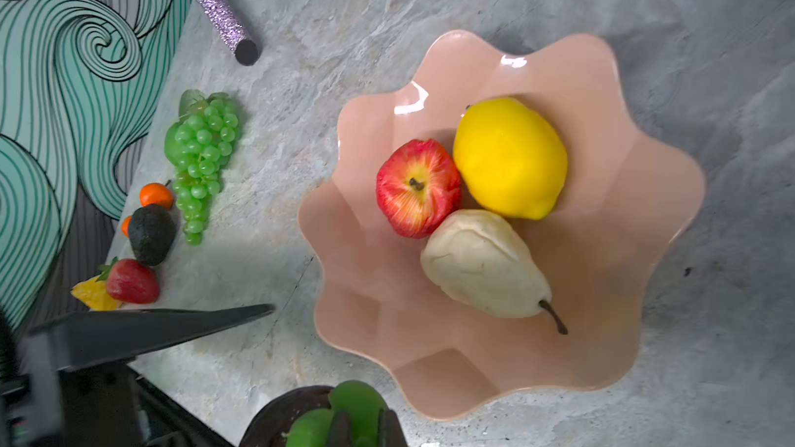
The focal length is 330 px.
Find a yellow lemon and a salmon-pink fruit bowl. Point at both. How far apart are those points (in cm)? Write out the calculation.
Yellow lemon: at (509, 153), depth ≈ 20.8 cm
Salmon-pink fruit bowl: at (460, 356), depth ≈ 22.5 cm
Offset across the image ≈ 12.7 cm
Depth offset = 22.5 − 20.8 = 1.7 cm
Straight-line distance = √(offset across the image² + depth offset²) = √(12.7² + 1.7²) = 12.8 cm
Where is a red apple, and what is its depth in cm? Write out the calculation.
Location: (417, 178)
Edge pixels: (386, 215), (452, 159)
Size in pixels = √((452 − 386)² + (215 − 159)²) = 87 px
Real size ≈ 6.0 cm
Distance from the camera = focal length × real size ÷ size in pixels = 330 × 6.0 ÷ 87 = 22.8 cm
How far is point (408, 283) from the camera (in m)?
0.279
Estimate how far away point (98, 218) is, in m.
0.618
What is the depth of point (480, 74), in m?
0.253
